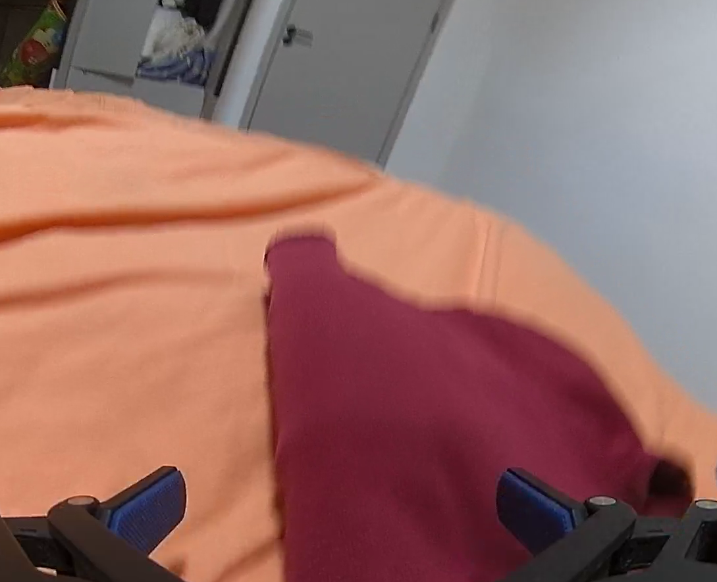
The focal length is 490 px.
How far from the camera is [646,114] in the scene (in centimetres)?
172.6

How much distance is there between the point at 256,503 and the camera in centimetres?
18.1

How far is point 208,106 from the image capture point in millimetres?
2565

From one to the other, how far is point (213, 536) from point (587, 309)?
0.580 m

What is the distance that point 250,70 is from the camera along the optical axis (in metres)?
2.562

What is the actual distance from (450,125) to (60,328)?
121.21 inches

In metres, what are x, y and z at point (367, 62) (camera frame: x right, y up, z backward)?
(0.061, 1.361, -2.719)

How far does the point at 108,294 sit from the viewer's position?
0.255 metres

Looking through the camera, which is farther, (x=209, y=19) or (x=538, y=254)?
(x=209, y=19)

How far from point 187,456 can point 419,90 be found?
301.9 cm

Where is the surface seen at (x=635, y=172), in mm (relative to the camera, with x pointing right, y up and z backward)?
(1128, 516, -1769)

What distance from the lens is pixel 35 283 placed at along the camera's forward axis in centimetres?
23.5

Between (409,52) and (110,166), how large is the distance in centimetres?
269.9

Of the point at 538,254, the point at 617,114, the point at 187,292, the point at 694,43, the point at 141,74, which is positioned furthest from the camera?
the point at 141,74

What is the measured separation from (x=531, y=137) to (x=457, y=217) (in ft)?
6.292

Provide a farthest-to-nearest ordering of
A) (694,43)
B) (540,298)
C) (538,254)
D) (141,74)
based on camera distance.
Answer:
(141,74), (694,43), (538,254), (540,298)

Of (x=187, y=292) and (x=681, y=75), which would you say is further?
(x=681, y=75)

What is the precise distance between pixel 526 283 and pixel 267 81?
2450 mm

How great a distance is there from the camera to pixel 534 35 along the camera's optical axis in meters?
2.432

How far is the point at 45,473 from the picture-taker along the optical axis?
15.1cm

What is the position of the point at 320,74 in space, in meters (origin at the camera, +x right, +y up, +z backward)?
(-0.210, 1.265, -2.689)

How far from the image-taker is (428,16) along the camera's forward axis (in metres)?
2.651
